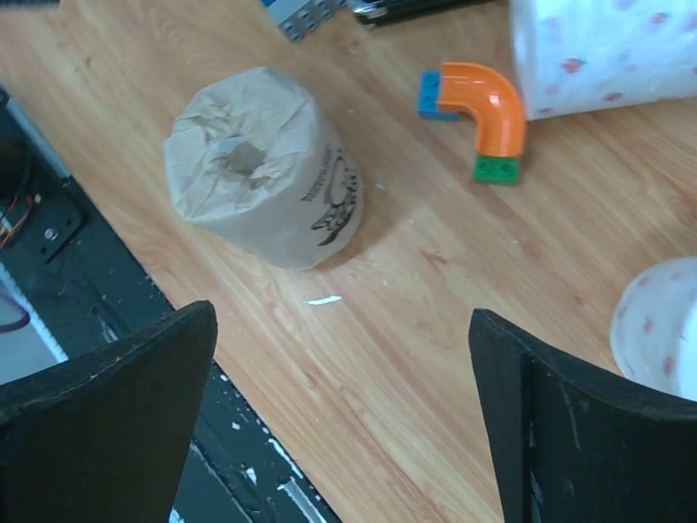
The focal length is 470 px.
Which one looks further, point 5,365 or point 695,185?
point 5,365

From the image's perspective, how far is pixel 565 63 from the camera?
269 millimetres

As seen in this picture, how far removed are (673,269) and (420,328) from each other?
178mm

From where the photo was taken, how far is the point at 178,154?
29.8 centimetres

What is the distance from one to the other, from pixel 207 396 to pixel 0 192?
0.279 m

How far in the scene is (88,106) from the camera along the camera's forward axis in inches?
18.24

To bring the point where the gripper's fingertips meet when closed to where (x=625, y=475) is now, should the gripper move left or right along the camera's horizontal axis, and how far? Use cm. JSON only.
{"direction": "right", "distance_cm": 3.9}

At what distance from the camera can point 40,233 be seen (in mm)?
465

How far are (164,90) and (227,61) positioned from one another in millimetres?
68

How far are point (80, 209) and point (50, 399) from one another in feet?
1.453

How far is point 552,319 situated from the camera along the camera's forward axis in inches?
13.76

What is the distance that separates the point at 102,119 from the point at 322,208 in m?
0.291

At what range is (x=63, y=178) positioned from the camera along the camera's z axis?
467 millimetres

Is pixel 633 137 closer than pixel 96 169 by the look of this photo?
Yes

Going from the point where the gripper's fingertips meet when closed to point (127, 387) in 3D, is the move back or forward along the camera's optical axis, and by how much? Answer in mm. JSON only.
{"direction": "back", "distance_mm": 53}

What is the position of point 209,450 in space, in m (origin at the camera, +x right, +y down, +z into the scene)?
(-0.124, 0.169, 0.419)

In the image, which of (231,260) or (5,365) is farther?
(5,365)

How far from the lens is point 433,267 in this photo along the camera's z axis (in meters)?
0.373

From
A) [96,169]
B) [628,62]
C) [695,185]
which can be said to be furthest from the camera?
[96,169]

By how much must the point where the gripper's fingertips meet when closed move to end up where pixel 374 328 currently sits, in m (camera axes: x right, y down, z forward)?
(0.024, 0.038, 0.235)

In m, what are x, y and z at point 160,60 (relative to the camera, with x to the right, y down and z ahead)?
(-0.178, -0.191, 0.444)

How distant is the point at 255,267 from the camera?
413mm

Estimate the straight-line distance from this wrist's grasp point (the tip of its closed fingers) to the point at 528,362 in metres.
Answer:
0.067

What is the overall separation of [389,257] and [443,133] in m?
0.109

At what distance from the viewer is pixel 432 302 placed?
0.373 metres

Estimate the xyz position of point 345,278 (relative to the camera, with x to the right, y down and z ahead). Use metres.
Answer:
(-0.002, 0.014, 0.391)

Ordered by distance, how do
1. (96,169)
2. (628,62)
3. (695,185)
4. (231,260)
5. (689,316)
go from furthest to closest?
(96,169), (231,260), (695,185), (628,62), (689,316)
